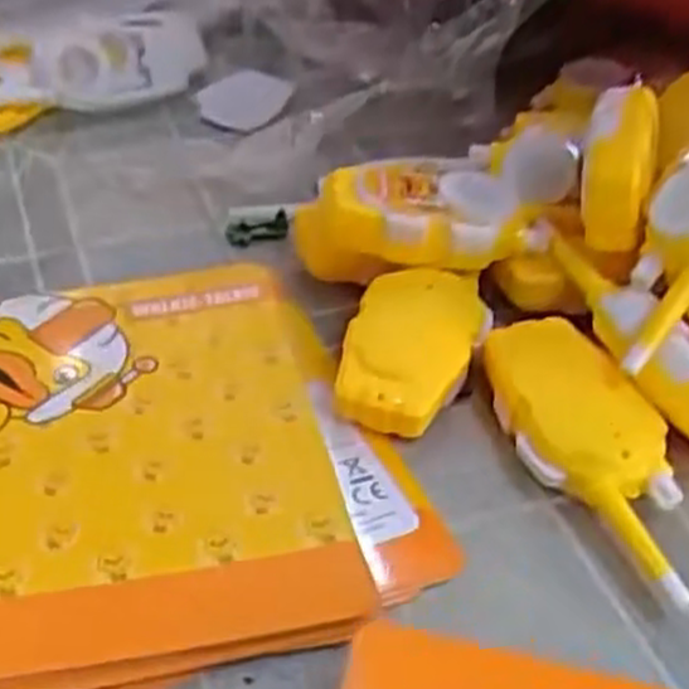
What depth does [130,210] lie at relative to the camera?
64.6 cm

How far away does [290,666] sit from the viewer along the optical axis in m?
0.390

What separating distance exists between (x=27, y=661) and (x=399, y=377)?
0.718 feet

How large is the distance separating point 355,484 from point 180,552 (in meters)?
0.093

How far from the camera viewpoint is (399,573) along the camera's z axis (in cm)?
43.4

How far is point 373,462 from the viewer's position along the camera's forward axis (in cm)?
47.6

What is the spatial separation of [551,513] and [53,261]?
32.5cm

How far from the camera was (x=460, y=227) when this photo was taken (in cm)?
52.5

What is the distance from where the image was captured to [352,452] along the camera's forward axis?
0.483 m

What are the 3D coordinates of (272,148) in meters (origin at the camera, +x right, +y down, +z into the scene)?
(-0.051, -0.136, 0.691)

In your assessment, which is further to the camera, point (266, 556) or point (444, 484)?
point (444, 484)

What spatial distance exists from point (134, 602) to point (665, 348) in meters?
0.271

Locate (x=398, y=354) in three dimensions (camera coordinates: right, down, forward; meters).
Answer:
(0.027, 0.005, 0.490)

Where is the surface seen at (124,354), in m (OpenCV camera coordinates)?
(-0.118, 0.005, 0.515)

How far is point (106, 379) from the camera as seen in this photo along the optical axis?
1.640ft

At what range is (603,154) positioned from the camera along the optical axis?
20.12 inches

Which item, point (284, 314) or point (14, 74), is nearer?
point (284, 314)

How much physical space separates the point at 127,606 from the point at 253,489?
82 mm

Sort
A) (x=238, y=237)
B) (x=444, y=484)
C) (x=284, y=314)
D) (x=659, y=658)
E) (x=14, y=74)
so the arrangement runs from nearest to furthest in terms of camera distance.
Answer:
1. (x=659, y=658)
2. (x=444, y=484)
3. (x=284, y=314)
4. (x=238, y=237)
5. (x=14, y=74)

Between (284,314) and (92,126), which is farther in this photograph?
(92,126)

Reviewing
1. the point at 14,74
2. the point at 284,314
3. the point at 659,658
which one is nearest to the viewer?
the point at 659,658

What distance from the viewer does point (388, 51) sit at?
28.42 inches

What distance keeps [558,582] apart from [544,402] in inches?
3.50
